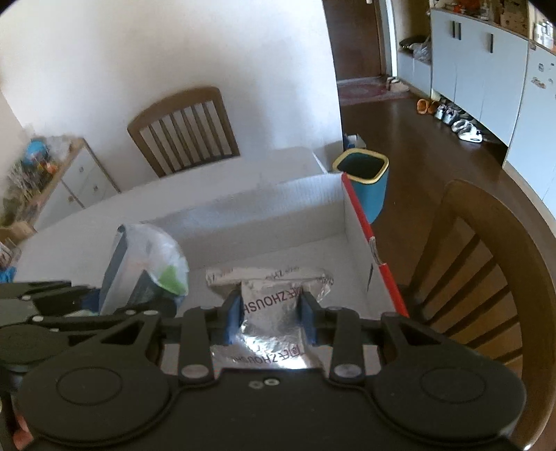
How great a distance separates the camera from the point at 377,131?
1.80 metres

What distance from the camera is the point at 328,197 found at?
300 mm

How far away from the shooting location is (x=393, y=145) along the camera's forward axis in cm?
164.2

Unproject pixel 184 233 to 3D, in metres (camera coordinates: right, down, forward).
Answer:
(-0.113, -0.004, 0.320)

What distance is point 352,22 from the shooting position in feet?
6.25

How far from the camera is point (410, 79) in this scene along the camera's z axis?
2027 mm

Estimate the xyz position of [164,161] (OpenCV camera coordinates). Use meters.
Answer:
(-0.533, -0.368, 1.166)

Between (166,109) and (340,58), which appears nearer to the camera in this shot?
(166,109)

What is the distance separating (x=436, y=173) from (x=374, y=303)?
5.090ft

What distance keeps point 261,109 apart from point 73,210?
3.304ft

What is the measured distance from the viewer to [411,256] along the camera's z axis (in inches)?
43.64

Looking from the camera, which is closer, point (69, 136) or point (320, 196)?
point (320, 196)

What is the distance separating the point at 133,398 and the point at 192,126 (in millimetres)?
1224

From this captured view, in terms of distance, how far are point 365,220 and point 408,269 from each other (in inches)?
40.03

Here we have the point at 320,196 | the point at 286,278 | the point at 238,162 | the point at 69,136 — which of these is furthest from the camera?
the point at 69,136

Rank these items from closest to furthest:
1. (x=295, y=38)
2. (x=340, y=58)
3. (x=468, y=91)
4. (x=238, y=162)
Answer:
(x=238, y=162) < (x=295, y=38) < (x=468, y=91) < (x=340, y=58)

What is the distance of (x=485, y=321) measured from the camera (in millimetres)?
715

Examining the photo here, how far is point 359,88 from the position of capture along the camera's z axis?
2.29m

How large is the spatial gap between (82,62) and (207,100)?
680mm

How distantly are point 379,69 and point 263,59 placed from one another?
2.23 metres

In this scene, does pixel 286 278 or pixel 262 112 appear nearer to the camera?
pixel 286 278

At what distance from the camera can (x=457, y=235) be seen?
1.06m

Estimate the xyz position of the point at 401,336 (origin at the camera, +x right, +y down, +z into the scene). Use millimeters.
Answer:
(41, 32, 71)
